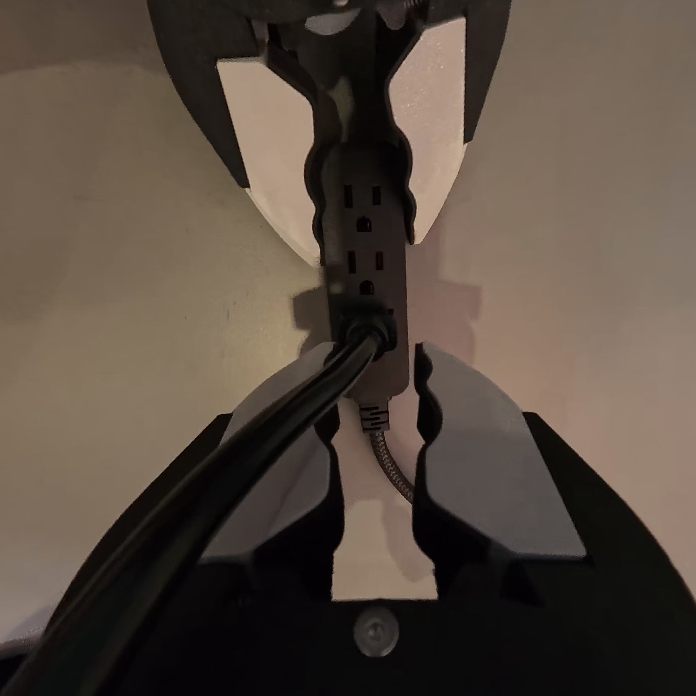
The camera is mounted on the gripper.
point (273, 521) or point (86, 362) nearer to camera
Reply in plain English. The nearer one is point (273, 521).
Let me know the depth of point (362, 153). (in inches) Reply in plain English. Around 6.7 in.
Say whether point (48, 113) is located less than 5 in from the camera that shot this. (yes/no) No.
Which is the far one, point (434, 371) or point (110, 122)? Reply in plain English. Point (110, 122) sits farther back.
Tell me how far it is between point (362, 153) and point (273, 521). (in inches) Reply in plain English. I'd say 6.2 in.
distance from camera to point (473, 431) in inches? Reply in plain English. 3.4 in from the camera.
